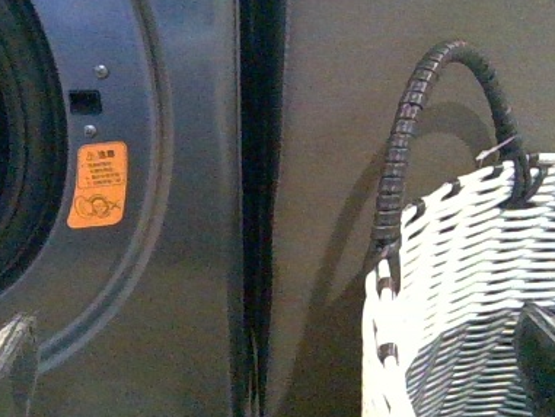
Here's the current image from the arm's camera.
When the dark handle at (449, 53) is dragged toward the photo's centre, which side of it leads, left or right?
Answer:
Left
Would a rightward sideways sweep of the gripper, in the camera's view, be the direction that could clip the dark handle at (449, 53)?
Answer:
Yes
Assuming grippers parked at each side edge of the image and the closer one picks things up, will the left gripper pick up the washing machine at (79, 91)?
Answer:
Yes
